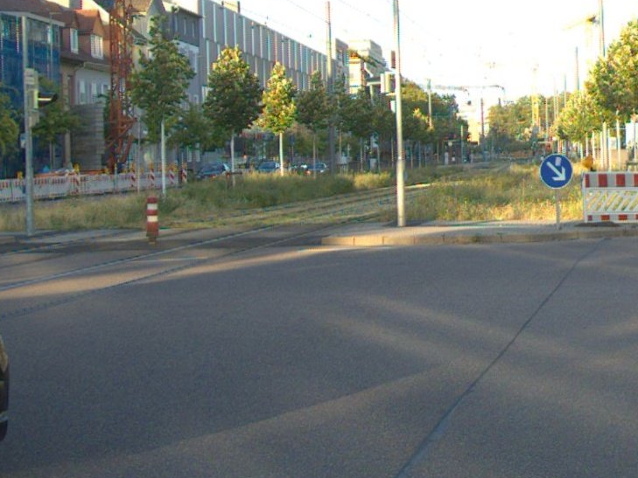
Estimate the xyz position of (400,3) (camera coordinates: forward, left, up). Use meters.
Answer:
(28.89, -1.65, 4.61)

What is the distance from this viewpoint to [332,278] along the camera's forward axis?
58.5 feet

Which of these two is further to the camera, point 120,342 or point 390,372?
point 120,342

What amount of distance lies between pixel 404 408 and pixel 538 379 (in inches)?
52.7

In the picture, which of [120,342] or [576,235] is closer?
[120,342]

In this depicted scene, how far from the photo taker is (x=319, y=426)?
26.7ft

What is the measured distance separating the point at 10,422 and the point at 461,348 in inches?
209

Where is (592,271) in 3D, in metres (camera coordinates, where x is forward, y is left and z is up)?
(17.54, -3.41, -0.41)

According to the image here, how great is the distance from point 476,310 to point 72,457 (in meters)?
6.69

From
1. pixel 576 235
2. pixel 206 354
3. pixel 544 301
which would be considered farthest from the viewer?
pixel 576 235

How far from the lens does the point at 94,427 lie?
329 inches

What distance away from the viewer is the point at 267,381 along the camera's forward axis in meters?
9.78

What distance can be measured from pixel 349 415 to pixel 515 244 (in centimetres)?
1460

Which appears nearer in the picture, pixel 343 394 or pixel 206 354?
pixel 343 394

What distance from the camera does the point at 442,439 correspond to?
25.8ft

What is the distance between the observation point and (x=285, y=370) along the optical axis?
1017cm

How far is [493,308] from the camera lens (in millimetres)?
13831

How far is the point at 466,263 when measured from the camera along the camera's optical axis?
1953 cm

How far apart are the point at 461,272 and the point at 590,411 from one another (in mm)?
9734

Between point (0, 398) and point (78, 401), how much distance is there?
2832 mm

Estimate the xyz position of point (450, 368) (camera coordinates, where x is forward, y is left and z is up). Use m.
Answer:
(10.22, -0.94, -0.89)

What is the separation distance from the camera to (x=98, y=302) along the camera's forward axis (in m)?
15.5

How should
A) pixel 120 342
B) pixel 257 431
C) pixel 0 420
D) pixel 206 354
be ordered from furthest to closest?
pixel 120 342 > pixel 206 354 > pixel 257 431 > pixel 0 420
